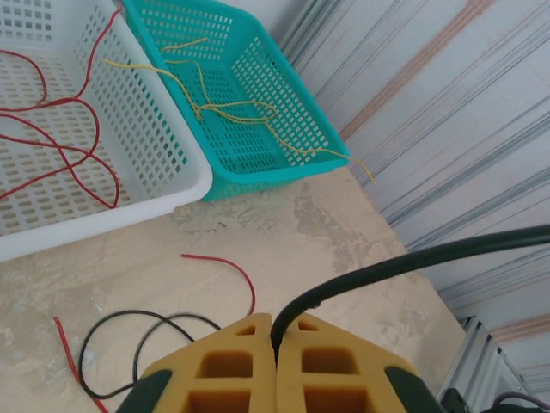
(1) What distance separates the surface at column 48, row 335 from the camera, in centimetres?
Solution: 28.9cm
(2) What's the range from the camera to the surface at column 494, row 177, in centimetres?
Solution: 60.7cm
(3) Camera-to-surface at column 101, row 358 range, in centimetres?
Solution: 30.2cm
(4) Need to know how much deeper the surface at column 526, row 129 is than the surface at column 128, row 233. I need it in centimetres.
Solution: 18.2cm
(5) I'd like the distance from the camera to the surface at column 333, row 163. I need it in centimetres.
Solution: 49.3cm
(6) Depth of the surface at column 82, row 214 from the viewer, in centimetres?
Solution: 35.4cm
